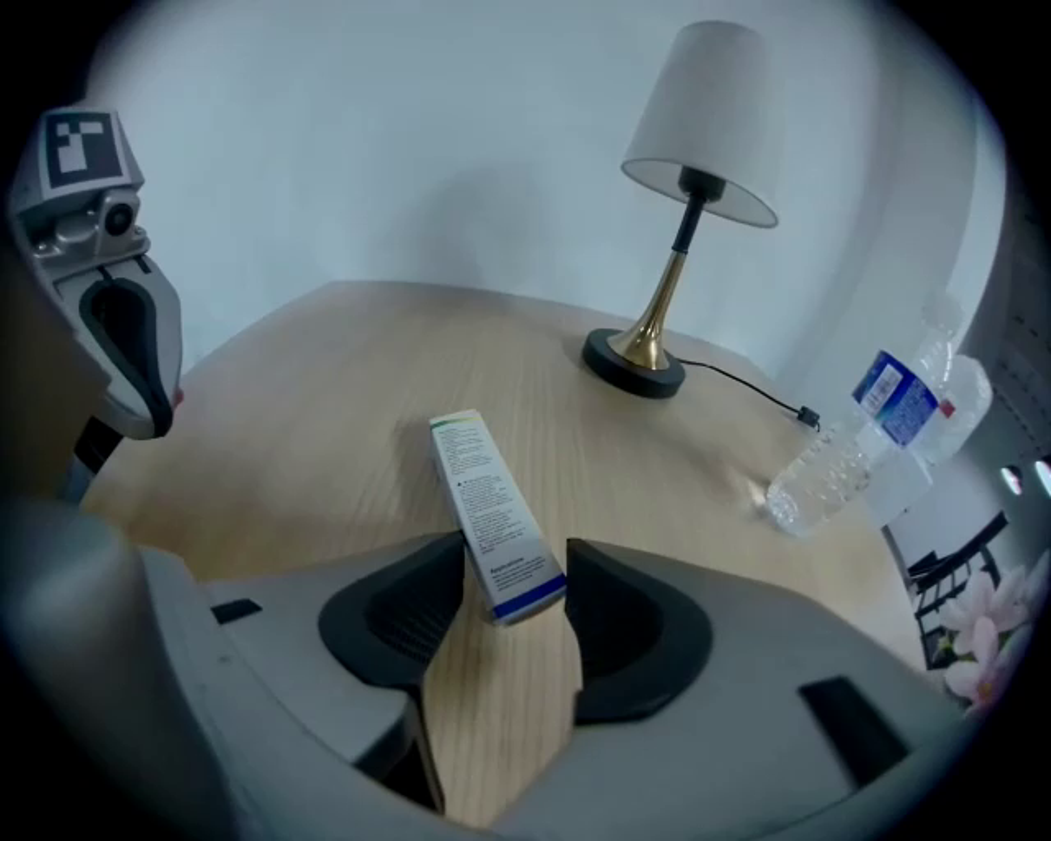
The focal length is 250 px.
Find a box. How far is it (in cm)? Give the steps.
Position in the image: (490, 501)
Opposite edges: (459, 525), (526, 501)
Apparent size = √((526 - 459)² + (525 - 501)²) = 71 px
Physical size ≈ 3.1 cm
Distance from the camera = focal length × physical size / apparent size = 250 × 3.1 / 71 = 10.9 cm
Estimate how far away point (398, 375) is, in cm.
22.0
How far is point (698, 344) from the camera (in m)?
0.443
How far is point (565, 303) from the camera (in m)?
0.461
